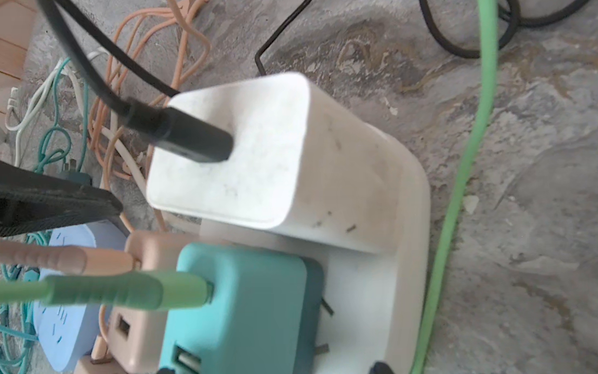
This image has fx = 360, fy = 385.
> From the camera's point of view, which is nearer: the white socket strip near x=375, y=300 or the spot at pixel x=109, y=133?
the white socket strip near x=375, y=300
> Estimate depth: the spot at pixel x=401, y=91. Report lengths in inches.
6.1 in
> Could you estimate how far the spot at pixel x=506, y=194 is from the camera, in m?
0.128 m
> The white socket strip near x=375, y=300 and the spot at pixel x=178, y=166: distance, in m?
0.070 m
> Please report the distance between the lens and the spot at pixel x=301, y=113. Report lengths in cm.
7.4 cm
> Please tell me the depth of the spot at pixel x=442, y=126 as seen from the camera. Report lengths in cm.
14.3 cm
